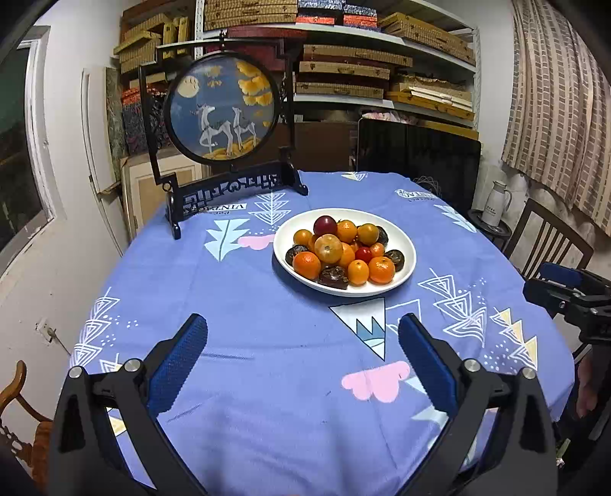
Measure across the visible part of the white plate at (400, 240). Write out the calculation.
Real size ~ 25.4 cm
Edges: (273, 240), (415, 264)
Size in pixels = sqrt((415 - 273)**2 + (264 - 240)**2) = 144 px
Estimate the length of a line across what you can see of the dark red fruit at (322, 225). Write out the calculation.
Real size ~ 3.7 cm
Edges: (313, 226), (336, 224)
Size in pixels = sqrt((336 - 313)**2 + (226 - 224)**2) = 23 px
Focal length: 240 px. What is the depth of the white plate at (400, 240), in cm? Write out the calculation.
Distance = focal length * real size / size in pixels = 240 * 25.4 / 144 = 42.3 cm
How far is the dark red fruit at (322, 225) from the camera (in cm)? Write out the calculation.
Distance = focal length * real size / size in pixels = 240 * 3.7 / 23 = 38.6 cm
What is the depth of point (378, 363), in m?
0.260
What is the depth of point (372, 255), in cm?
38.5
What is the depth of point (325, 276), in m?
0.351
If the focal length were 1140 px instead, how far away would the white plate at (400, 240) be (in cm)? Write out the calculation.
Distance = focal length * real size / size in pixels = 1140 * 25.4 / 144 = 201.1 cm
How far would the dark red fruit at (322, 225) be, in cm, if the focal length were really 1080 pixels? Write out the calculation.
Distance = focal length * real size / size in pixels = 1080 * 3.7 / 23 = 173.7 cm
